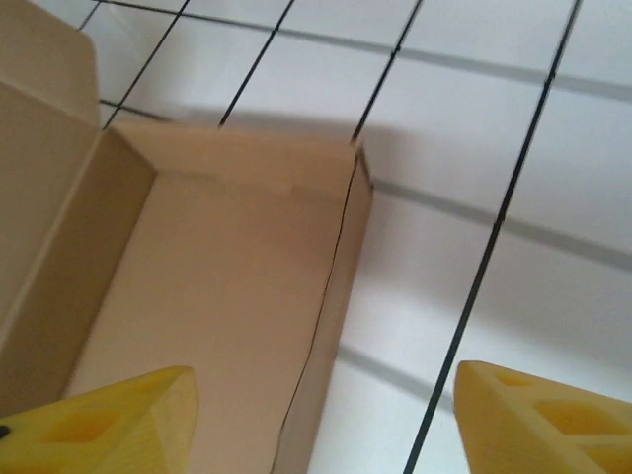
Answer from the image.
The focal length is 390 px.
The Euclidean distance from the gripper fingertips to the plain brown corrugated cardboard box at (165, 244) is 0.201 metres.
